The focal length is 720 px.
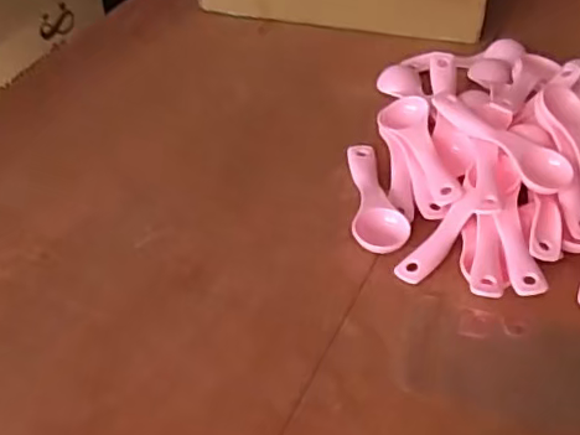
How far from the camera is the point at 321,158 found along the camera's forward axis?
54.0cm

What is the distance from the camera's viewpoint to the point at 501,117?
0.499 metres

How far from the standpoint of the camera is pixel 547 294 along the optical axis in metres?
0.424

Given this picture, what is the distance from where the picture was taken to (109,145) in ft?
1.860

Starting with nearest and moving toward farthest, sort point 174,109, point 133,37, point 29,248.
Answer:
point 29,248
point 174,109
point 133,37

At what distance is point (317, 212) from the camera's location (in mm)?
492

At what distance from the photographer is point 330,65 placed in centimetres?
64.3

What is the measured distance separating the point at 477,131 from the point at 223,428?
25.9 cm

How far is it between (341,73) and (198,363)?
32.1 centimetres

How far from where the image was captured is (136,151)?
1.848 ft

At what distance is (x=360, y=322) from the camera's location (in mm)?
420

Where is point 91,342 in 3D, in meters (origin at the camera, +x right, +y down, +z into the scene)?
(-0.108, 0.069, 0.414)

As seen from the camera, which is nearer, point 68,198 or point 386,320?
point 386,320

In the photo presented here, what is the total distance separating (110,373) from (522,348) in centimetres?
22.7

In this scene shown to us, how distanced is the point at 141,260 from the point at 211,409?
5.07 inches

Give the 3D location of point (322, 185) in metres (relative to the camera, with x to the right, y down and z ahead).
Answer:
(0.024, -0.022, 0.515)

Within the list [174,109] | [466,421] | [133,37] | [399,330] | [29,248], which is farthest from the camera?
[133,37]

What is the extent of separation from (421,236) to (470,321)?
0.070 m

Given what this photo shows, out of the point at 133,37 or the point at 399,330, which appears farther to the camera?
the point at 133,37

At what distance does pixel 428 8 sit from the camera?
63.6cm

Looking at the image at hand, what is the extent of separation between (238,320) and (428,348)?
11.1 cm

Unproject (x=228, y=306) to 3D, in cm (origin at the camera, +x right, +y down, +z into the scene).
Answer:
(-3.6, 5.3, 43.6)

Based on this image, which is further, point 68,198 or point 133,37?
point 133,37
